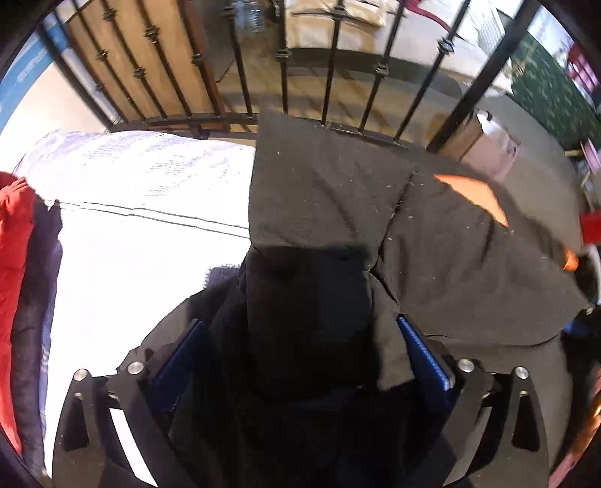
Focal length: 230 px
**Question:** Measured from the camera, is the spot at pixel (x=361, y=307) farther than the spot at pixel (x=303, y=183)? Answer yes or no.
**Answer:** No

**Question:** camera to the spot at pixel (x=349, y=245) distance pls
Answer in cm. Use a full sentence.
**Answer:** The estimated depth of the spot at pixel (x=349, y=245) from the camera is 13.8 centimeters.

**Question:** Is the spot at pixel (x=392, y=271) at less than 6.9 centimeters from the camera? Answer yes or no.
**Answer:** No

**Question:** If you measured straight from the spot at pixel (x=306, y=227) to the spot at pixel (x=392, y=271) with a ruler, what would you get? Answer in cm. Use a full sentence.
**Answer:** From the spot at pixel (x=306, y=227) to the spot at pixel (x=392, y=271) it is 6.0 centimeters.

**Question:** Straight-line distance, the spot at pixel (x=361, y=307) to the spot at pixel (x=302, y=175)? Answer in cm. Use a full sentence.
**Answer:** The actual distance between the spot at pixel (x=361, y=307) and the spot at pixel (x=302, y=175) is close to 8.8 centimeters.

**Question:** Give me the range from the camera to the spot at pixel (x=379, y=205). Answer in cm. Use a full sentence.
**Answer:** The camera sees the spot at pixel (x=379, y=205) at a depth of 14.3 centimeters.

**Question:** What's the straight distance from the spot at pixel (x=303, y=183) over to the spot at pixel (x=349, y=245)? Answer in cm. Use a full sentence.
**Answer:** Measured in 3D, the distance from the spot at pixel (x=303, y=183) to the spot at pixel (x=349, y=245) is 4.9 centimeters.

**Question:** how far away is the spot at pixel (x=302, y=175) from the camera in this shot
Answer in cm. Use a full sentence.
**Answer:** The spot at pixel (x=302, y=175) has a depth from the camera of 14.2 centimeters.

